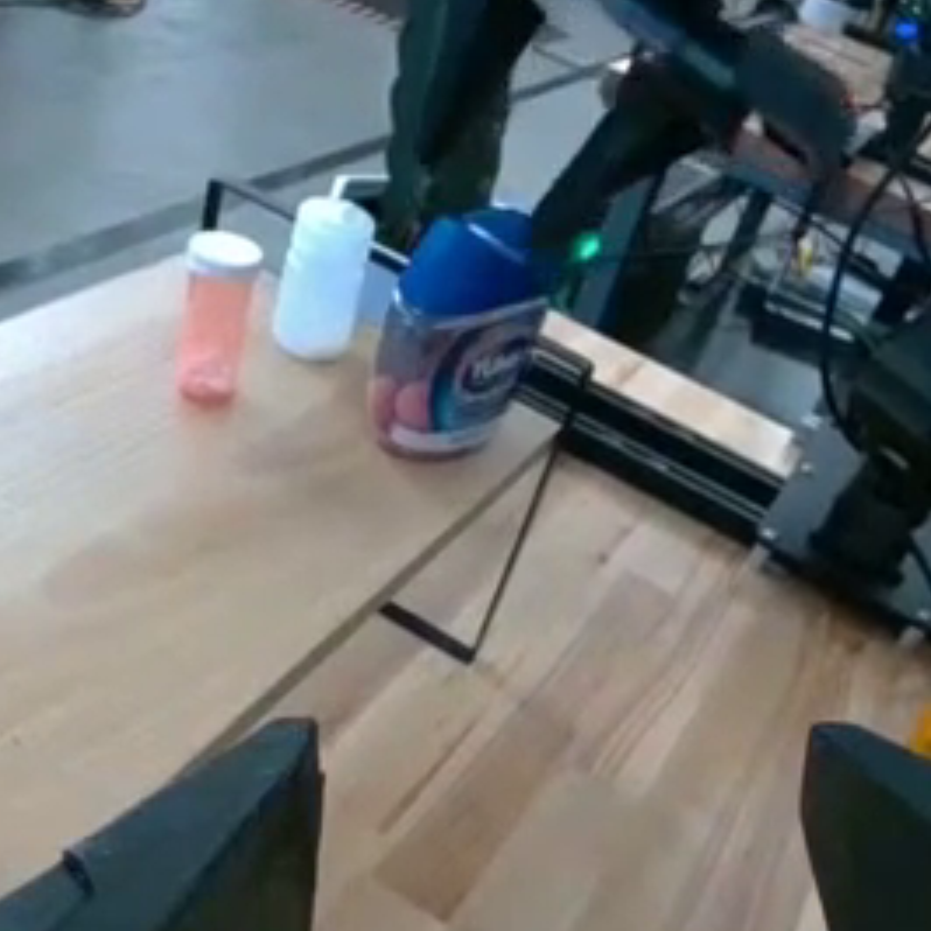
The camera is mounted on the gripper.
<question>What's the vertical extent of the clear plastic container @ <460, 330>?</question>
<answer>240mm.</answer>
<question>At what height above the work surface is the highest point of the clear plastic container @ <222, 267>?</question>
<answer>210mm.</answer>
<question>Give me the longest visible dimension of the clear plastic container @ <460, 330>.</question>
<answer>99mm.</answer>
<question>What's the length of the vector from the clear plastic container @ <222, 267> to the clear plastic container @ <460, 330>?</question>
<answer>90mm.</answer>
